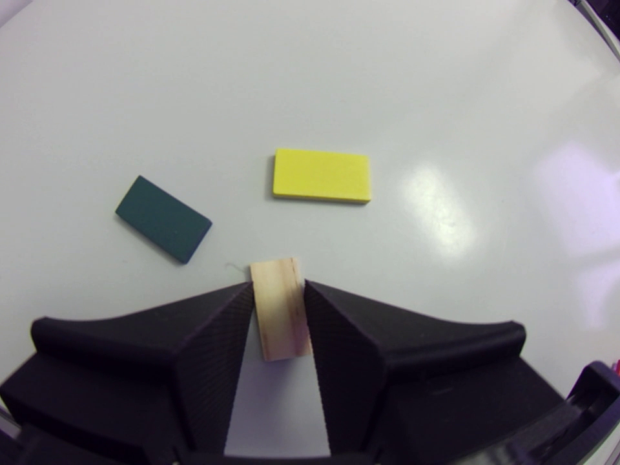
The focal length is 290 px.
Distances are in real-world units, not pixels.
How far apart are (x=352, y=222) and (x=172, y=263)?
0.08 m

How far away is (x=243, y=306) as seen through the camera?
0.336ft

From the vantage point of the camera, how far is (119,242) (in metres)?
0.11

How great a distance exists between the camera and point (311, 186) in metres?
0.12

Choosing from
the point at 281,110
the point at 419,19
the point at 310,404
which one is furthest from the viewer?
the point at 419,19

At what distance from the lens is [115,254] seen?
11.0cm

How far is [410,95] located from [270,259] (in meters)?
0.12

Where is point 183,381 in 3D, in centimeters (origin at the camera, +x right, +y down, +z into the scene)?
(-2.4, 3.0, 4.9)

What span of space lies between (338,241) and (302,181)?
0.03 m

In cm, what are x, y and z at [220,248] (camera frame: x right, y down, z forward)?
(-3.7, 0.7, 11.7)

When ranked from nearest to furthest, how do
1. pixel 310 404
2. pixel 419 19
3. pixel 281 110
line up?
pixel 310 404
pixel 281 110
pixel 419 19

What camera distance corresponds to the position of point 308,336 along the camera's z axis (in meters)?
0.11

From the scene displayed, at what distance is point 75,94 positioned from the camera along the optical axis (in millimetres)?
122

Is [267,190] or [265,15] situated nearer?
[267,190]

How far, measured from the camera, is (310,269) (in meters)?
0.12

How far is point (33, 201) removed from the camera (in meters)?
0.11

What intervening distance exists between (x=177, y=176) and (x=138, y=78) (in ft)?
0.24

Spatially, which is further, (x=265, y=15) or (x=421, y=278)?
(x=265, y=15)

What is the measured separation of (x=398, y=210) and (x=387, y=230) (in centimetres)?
1.1

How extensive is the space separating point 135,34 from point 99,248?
14.2 centimetres

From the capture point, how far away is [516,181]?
0.468ft

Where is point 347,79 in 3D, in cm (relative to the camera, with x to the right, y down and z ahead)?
(2.2, -8.1, 14.1)

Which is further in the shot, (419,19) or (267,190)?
(419,19)
